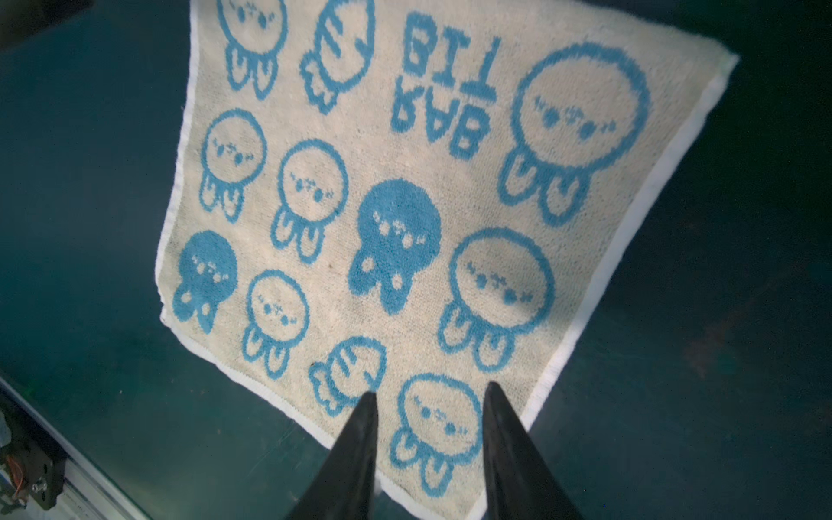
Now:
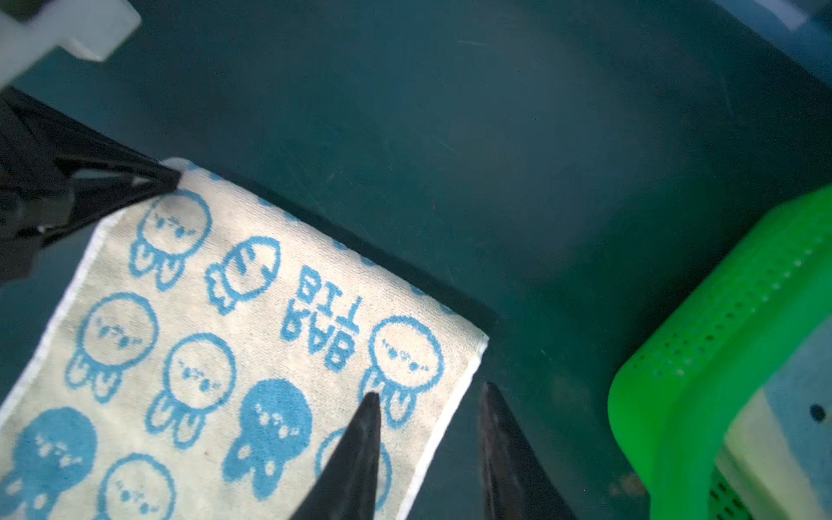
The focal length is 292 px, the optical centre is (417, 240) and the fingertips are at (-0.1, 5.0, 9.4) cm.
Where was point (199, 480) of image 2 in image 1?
[327, 293]
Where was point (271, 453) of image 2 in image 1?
[397, 265]
